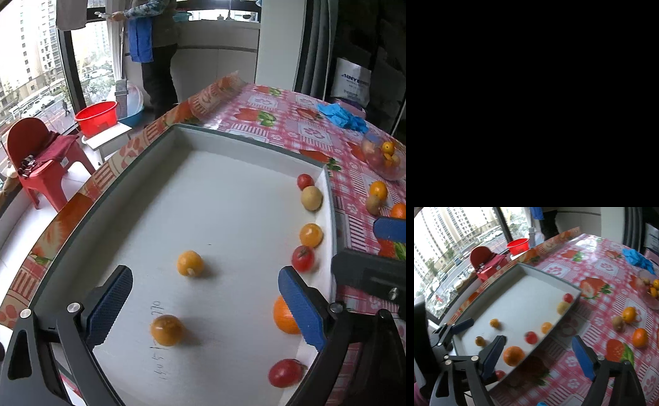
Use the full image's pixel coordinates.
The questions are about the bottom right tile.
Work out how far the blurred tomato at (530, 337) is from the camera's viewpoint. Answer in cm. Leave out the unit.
16.9
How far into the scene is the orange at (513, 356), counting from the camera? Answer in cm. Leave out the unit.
14.4
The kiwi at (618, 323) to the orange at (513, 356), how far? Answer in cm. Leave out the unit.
18.9
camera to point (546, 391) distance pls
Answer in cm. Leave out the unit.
12.7
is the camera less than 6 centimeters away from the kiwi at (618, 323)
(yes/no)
no
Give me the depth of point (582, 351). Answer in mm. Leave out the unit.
84
